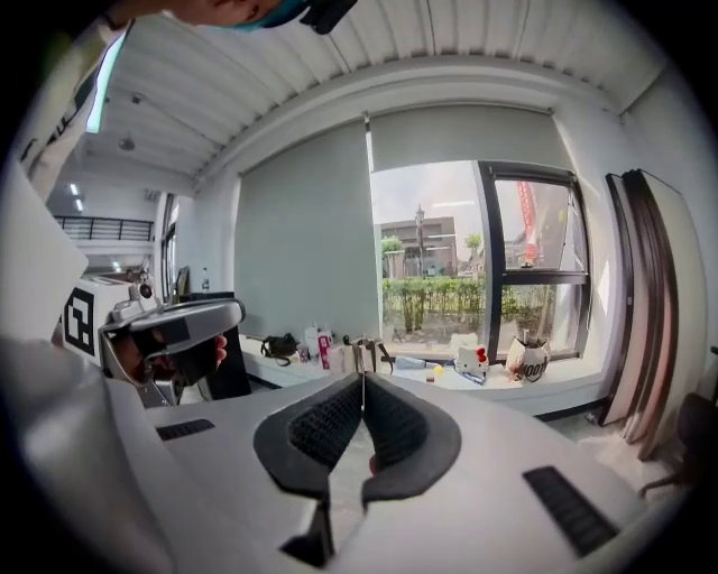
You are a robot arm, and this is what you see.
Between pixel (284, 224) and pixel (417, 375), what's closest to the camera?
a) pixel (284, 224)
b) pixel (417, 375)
b) pixel (417, 375)

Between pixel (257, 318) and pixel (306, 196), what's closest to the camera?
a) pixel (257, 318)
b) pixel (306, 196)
b) pixel (306, 196)

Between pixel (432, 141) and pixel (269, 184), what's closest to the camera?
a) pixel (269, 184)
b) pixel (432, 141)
b) pixel (432, 141)

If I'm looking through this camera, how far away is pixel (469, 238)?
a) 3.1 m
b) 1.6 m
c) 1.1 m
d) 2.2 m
c) 1.1 m

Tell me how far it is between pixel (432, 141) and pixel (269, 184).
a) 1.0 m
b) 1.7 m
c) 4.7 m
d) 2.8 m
b) 1.7 m

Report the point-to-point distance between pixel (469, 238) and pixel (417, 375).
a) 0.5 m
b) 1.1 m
b) 1.1 m

